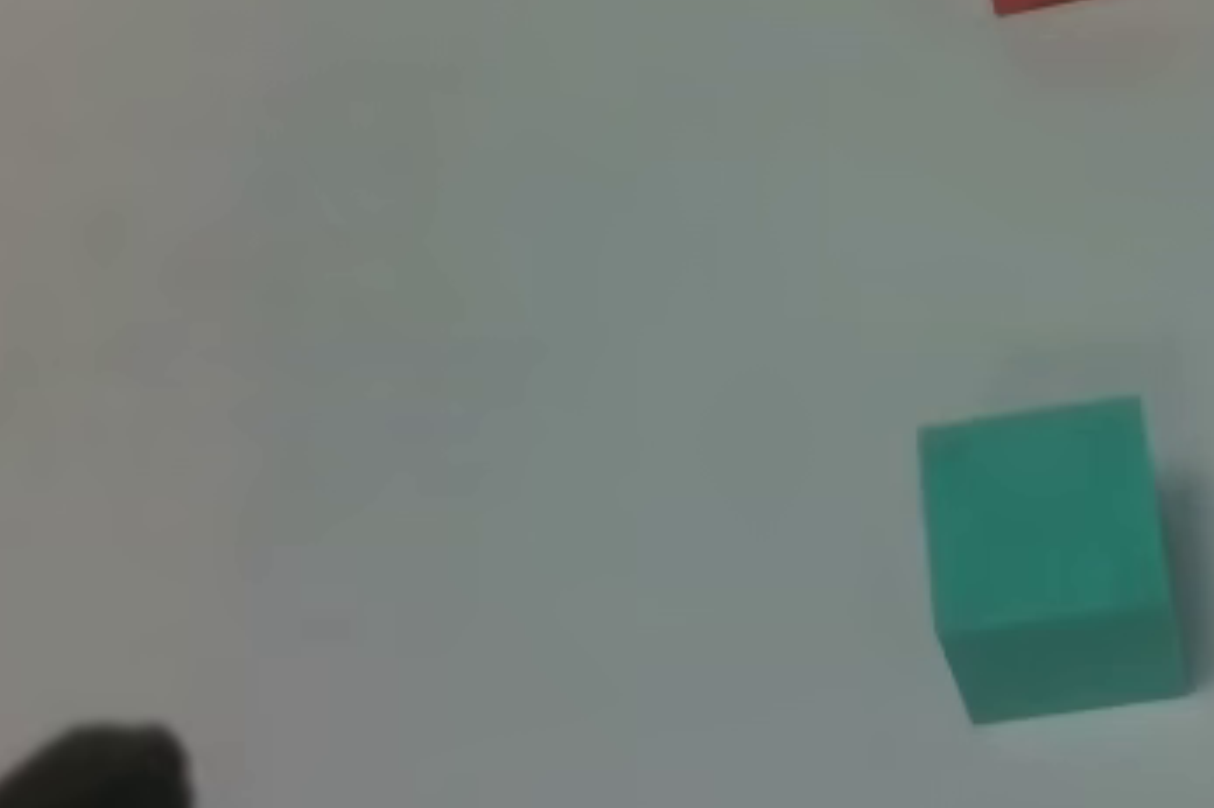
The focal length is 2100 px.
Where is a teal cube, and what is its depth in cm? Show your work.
Location: (1054, 557)
Endpoints: (1024, 410), (1074, 710)
Apparent size = √((1074 − 1024)² + (710 − 410)²) = 304 px
Real size ≈ 5.2 cm
Depth = focal length × real size / apparent size = 2100 × 5.2 / 304 = 35.9 cm
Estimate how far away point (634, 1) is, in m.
0.497
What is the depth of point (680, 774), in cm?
37.3
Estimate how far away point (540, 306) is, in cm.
44.5
